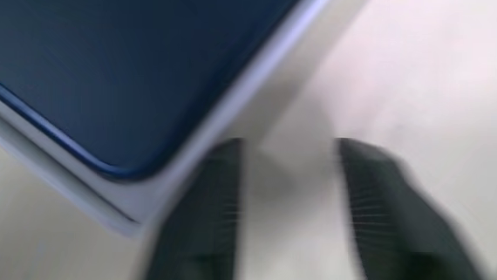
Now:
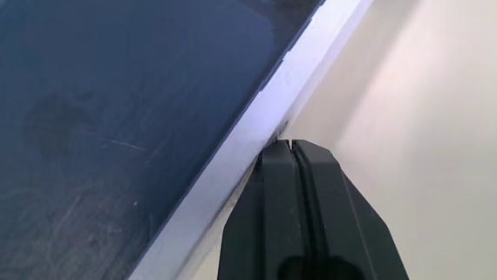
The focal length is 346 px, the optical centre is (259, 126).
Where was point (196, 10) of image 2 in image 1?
out of view
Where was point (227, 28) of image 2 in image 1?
out of view
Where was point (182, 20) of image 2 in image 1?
out of view
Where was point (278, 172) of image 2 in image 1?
on the gripper
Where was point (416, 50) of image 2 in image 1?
out of view
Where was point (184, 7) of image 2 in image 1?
out of view
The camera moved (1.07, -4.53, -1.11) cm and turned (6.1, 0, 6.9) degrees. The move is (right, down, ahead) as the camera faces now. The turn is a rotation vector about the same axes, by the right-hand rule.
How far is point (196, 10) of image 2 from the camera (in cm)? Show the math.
In image 1: out of view, so can't triangulate
Depth ≈ 9.5 cm
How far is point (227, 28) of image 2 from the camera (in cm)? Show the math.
In image 1: out of view, so can't triangulate
Depth ≈ 9.4 cm
